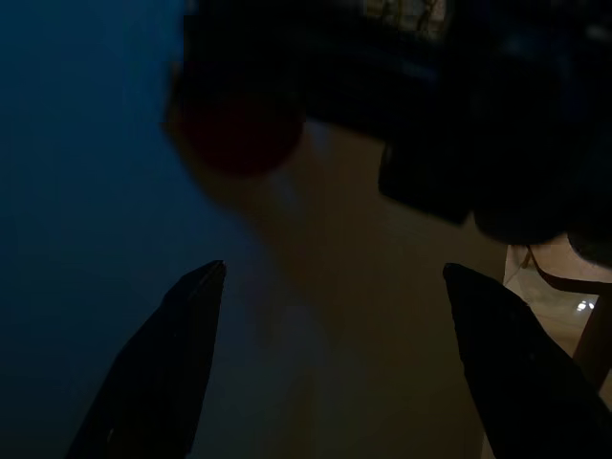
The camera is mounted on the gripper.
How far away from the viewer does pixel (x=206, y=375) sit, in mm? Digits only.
91
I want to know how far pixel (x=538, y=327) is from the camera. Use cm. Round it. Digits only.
7
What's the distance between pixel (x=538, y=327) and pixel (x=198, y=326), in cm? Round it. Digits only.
7
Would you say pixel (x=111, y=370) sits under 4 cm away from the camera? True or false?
false
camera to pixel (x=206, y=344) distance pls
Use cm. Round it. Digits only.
9
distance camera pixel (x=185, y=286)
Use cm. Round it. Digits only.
9
